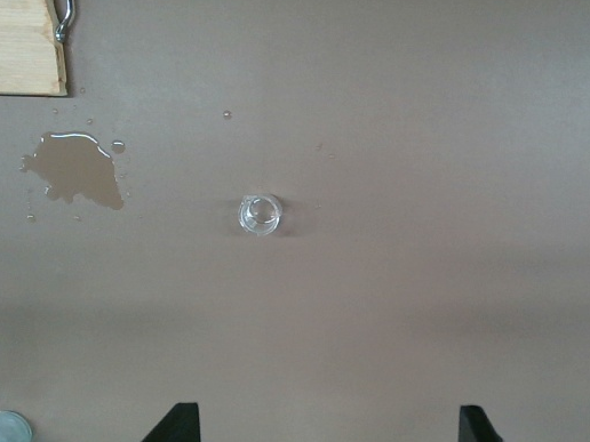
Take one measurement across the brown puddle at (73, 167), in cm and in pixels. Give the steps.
Actual size ~ 11.6 cm
Opposite edges: (23, 160), (114, 173)
Apparent size = sqrt((114 - 23)**2 + (173 - 160)**2) = 92 px
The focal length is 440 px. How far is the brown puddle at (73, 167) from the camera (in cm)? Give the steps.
Distance = focal length * actual size / apparent size = 440 * 11.6 / 92 = 55.5 cm
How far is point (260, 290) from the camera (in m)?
0.618
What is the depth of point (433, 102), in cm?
57.0
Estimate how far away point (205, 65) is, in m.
0.549
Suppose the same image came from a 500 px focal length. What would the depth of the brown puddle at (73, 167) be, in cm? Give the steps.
Distance = focal length * actual size / apparent size = 500 * 11.6 / 92 = 63.0 cm
